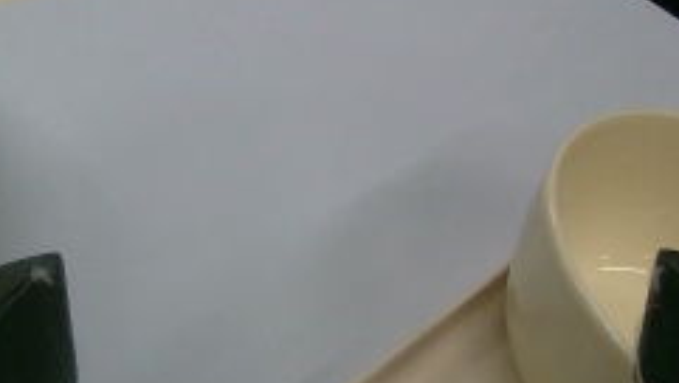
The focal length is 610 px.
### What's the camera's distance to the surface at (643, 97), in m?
0.329 m

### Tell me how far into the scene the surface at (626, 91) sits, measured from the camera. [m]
0.329 m

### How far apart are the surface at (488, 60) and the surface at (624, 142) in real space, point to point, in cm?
12.6 cm

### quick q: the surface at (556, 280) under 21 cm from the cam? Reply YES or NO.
YES

